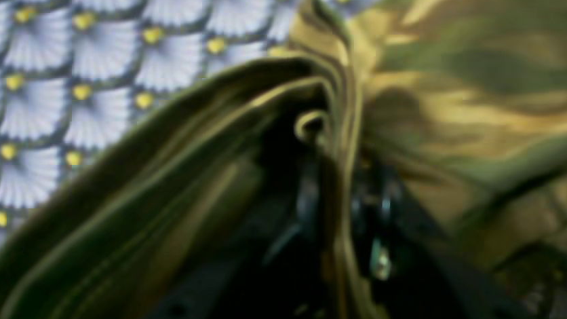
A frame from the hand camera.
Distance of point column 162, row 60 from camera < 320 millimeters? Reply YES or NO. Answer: YES.
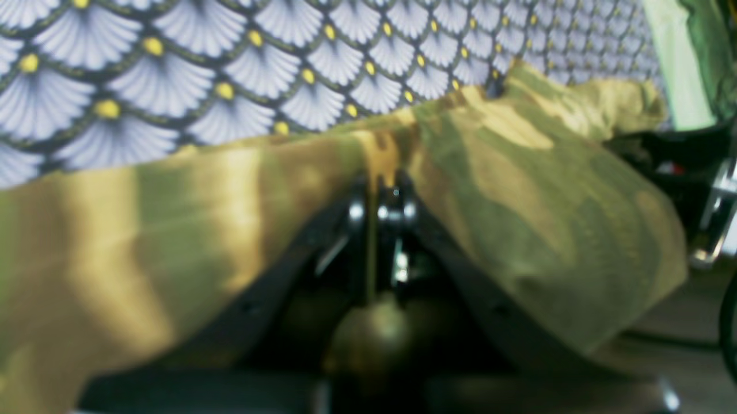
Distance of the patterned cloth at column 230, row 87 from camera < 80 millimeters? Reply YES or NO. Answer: NO.
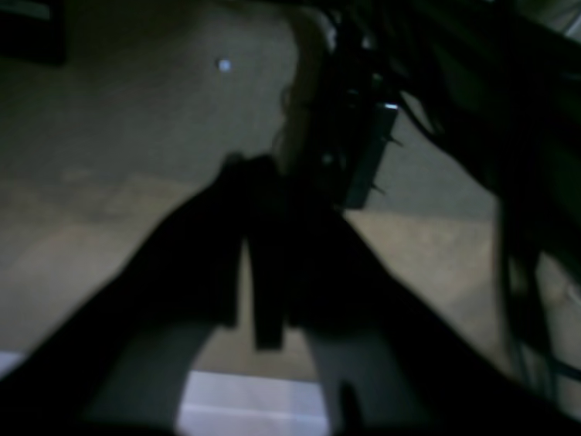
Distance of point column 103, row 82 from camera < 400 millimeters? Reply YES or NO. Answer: NO.
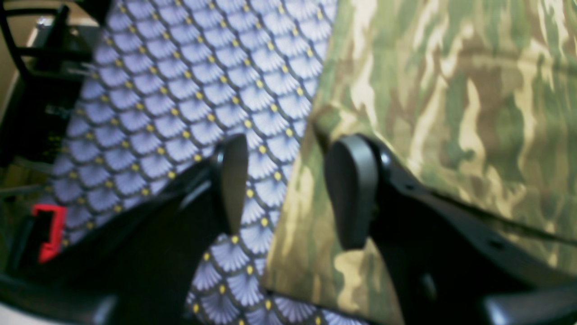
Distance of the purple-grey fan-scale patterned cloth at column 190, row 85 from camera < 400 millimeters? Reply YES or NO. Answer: YES.
